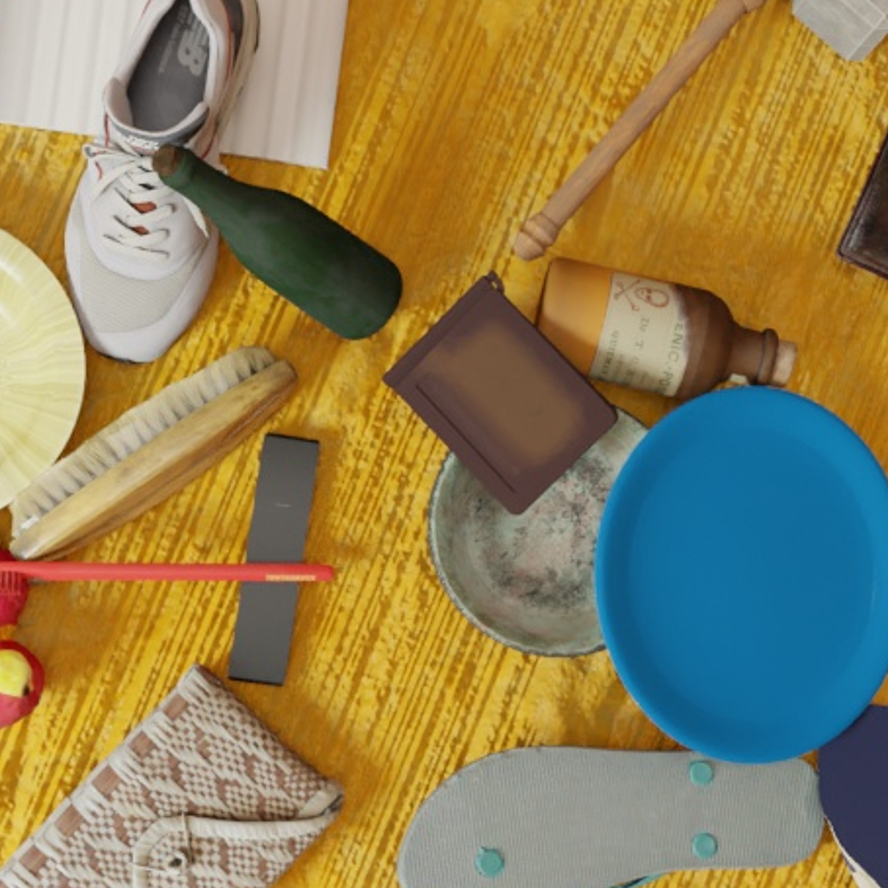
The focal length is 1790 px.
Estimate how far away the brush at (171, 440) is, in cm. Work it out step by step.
Edges: (9, 547), (287, 362)
True span across the line of sight ≈ 19.6 cm
Span in the image = √((287 − 9)² + (547 − 362)²) = 334 px
Distance from the camera = focal length × true span ÷ span in the image = 1790 × 19.6 ÷ 334 = 105.0 cm
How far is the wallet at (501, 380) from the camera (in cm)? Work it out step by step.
Edges: (434, 323), (571, 467)
True span across the line of sight ≈ 11.6 cm
Span in the image = √((571 − 434)² + (467 − 323)²) = 199 px
Distance from the camera = focal length × true span ÷ span in the image = 1790 × 11.6 ÷ 199 = 104.3 cm
